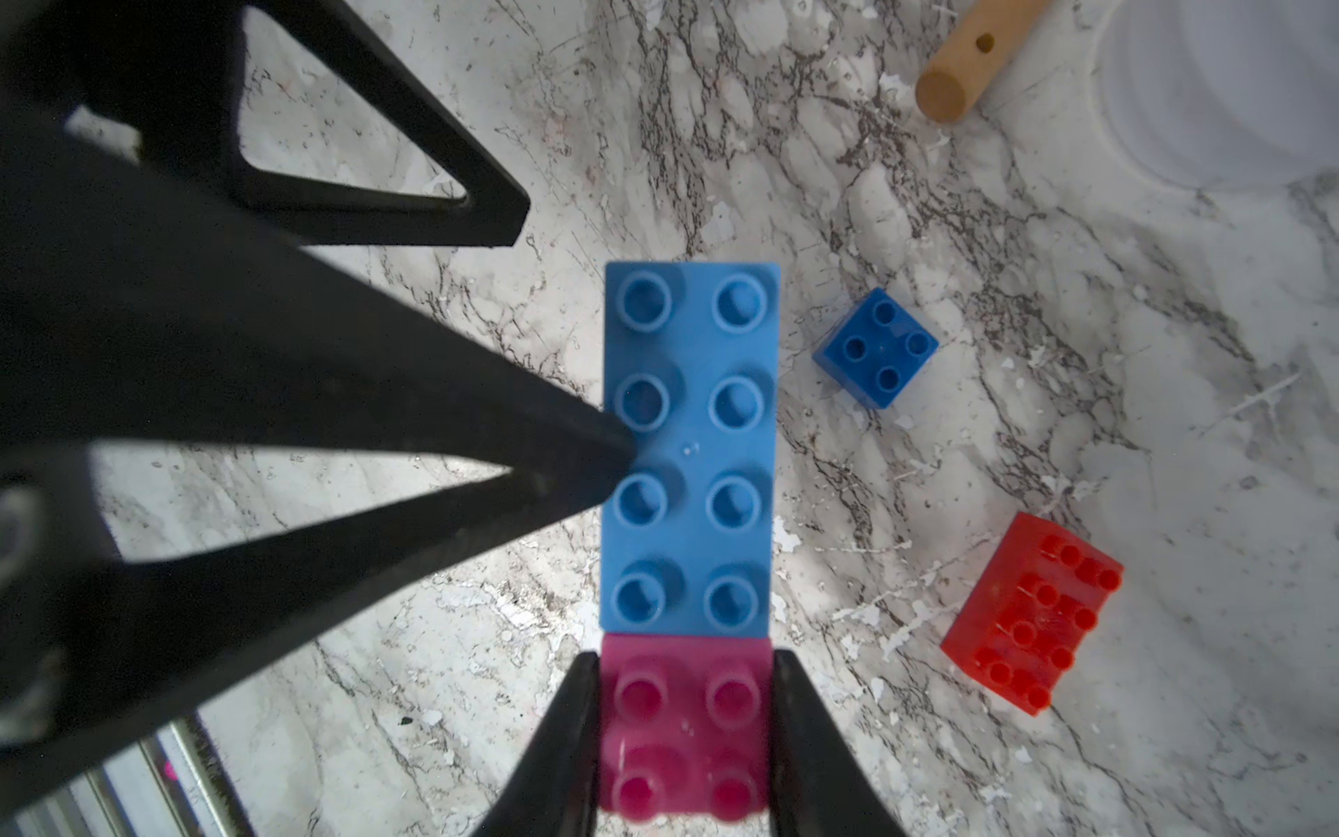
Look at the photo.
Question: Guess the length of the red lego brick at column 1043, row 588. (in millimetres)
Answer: 61

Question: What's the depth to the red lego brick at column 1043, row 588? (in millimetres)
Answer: 175

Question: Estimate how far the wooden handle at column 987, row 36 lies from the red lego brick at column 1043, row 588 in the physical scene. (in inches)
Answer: 7.4

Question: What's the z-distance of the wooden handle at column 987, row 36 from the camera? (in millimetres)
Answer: 167

